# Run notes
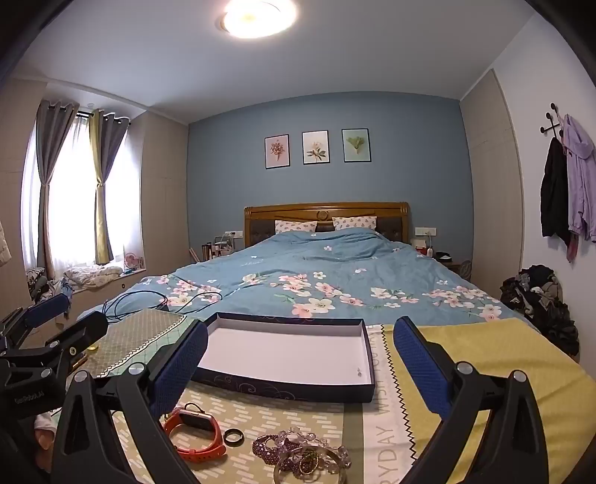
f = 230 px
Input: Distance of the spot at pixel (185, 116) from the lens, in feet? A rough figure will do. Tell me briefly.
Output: Looks like 8 ft.
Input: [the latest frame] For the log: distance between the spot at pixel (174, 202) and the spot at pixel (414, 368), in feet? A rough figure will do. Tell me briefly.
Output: Somewhere around 10 ft.
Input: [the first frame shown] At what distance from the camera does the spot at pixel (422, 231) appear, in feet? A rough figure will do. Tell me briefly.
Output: Somewhere near 7 ft.
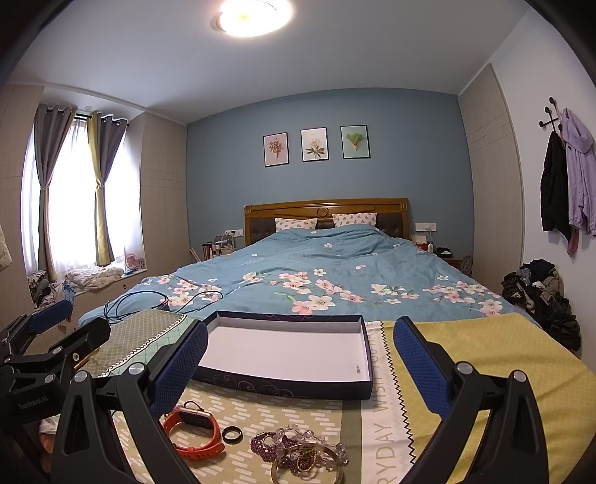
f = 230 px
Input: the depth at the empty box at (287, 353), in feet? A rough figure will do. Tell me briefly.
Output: I'd estimate 1 ft.
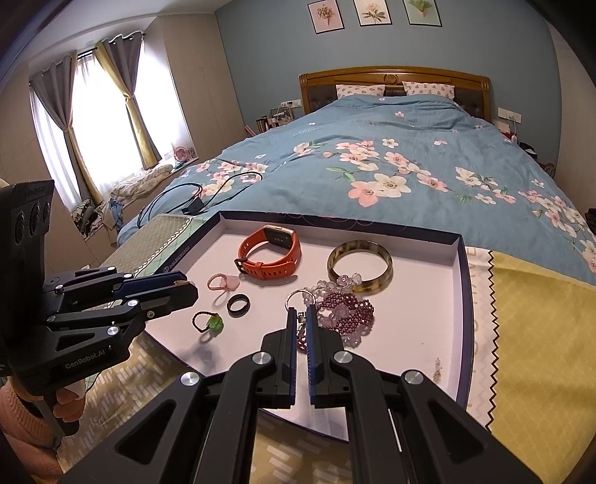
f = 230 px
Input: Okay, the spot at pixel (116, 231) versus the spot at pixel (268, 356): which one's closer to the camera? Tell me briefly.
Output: The spot at pixel (268, 356) is the nearer one.
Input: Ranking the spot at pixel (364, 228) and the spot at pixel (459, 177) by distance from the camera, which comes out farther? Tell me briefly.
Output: The spot at pixel (459, 177) is deeper.
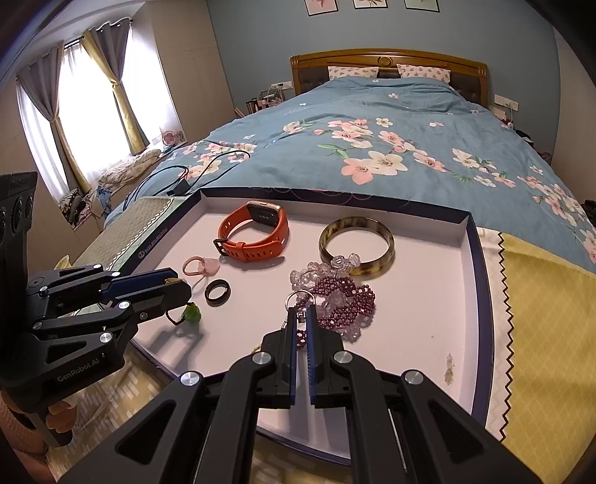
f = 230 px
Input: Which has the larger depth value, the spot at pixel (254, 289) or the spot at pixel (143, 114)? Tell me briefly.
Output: The spot at pixel (143, 114) is further.
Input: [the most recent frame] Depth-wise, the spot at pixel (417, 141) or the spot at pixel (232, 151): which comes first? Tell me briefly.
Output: The spot at pixel (417, 141) is closer.
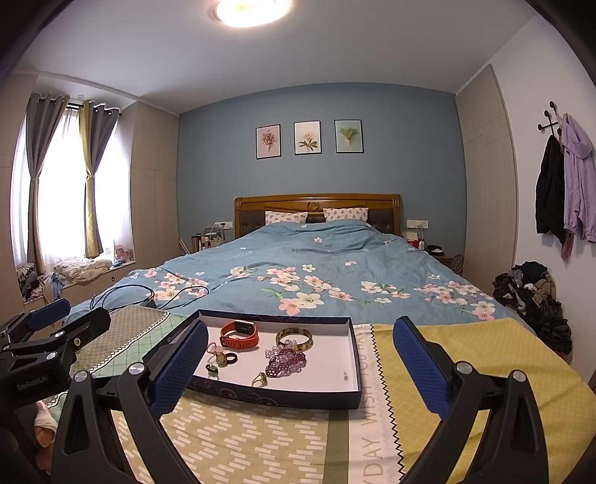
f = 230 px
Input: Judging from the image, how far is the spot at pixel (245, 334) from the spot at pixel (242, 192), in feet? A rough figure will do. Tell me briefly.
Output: ~8 ft
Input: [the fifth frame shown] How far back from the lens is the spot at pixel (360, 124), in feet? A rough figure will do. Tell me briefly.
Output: About 7 ft from the camera.
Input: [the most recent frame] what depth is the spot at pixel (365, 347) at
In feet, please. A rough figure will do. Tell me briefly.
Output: 1 ft.
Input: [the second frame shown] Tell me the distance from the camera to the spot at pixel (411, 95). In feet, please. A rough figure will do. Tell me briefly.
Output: About 6 ft.
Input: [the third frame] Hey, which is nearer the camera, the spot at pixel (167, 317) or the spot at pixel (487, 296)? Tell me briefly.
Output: The spot at pixel (487, 296).
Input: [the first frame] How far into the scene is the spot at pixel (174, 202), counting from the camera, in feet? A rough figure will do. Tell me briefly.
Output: Somewhere near 9 ft.
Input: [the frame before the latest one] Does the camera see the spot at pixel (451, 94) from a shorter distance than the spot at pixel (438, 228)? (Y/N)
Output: N
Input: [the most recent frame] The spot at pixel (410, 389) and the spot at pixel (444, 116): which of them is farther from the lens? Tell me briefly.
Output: The spot at pixel (444, 116), it's more distant.
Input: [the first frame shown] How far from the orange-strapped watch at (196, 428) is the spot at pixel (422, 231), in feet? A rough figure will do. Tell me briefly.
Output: Looks like 8 ft.
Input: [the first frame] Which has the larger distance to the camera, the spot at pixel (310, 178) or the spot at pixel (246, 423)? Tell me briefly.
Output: I'd go with the spot at pixel (310, 178).
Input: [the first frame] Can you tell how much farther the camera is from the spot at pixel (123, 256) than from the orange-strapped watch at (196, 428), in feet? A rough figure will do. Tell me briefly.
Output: 6 ft more distance.
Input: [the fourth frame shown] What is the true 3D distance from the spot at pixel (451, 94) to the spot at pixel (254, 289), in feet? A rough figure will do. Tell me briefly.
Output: Straight line: 6 ft.
